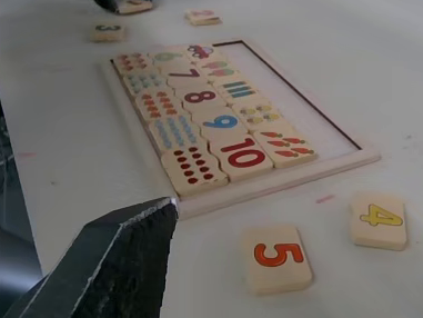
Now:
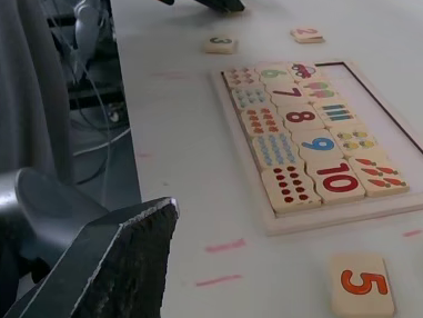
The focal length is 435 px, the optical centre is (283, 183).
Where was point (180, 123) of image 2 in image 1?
[66, 116]
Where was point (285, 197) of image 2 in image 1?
[189, 178]
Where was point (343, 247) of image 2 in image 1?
[254, 222]
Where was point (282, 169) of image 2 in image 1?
[183, 151]
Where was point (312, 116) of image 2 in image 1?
[212, 95]
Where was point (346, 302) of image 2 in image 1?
[262, 276]
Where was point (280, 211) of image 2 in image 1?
[184, 194]
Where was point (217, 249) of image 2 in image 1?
hidden
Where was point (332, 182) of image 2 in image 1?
[238, 158]
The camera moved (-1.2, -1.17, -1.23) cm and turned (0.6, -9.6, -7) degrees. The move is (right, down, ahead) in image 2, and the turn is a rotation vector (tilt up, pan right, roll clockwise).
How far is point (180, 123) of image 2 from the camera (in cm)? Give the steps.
Same point in image 1: (66, 116)
Lens distortion: small
Corrected for the turn = (66, 116) rotated by (-0.6, 9.6, 7) degrees = (159, 105)
Disparity in x = 159 - 180 = -21 px
Pixels from centre = 159 - 283 = -124 px
Depth = (focal length * move right - pixels from centre * move ahead) / disparity = (435 * (-1.2) - (-124) * (-1.23)) / (-21) = (-522 - 152.52) / (-21) = -674.52 / (-21) = 32.1 cm
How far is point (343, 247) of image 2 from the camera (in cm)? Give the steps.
Same point in image 1: (254, 222)
Lens distortion: small
Corrected for the turn = (254, 222) rotated by (-0.6, 9.6, 7) degrees = (322, 227)
Disparity in x = 322 - 343 = -21 px
Pixels from centre = 322 - 283 = 39 px
Depth = (focal length * move right - pixels from centre * move ahead) / disparity = (435 * (-1.2) - 39 * (-1.23)) / (-21) = (-522 - (-47.97)) / (-21) = -474.03 / (-21) = 22.6 cm
